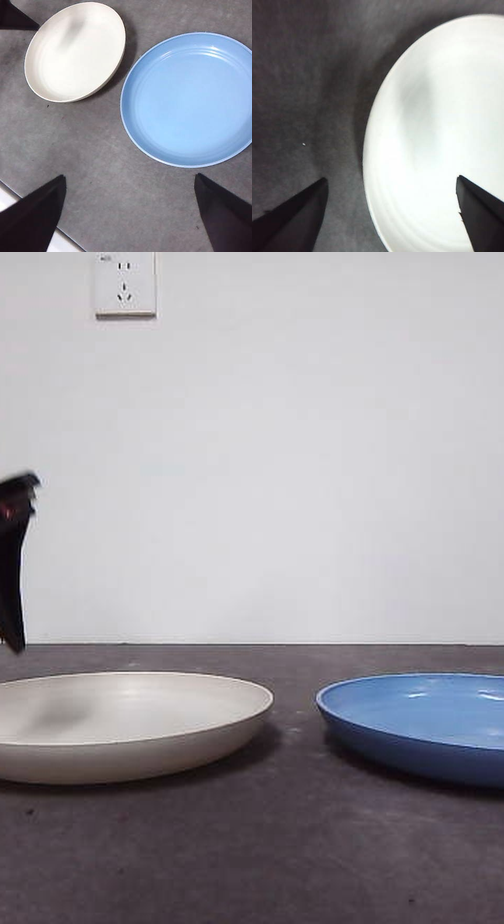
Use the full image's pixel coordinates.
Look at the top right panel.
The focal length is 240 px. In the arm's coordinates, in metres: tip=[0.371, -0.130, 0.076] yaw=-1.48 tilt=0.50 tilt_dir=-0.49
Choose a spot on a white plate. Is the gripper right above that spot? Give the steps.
White plate: pixel (467, 131)
Spot straight below the gripper: (379, 174)
Error right in the picture ≈ 0.074 m
Error up in the picture ≈ 0.029 m
Picture right, in the arm's axes = (cos(yaw), sin(yaw)) = (cos(-1.48), sin(-1.48)) = (0.091, -0.996)
Picture up, in the arm's axes = (-sin(yaw), cos(yaw)) = (0.996, 0.091)
Move = error right × picture right + error up × picture up = 0.074 × (0.091, -0.996) + 0.029 × (0.996, 0.091) = (0.036, -0.071) m
New position = tip + move = (0.371, -0.130) + (0.036, -0.071) = (0.407, -0.201) m
Length of the move = √(0.036² + (-0.071)²) = 0.080 m
Lined up (within 0.02 m)? 0.080 ≥ 0.02, so no
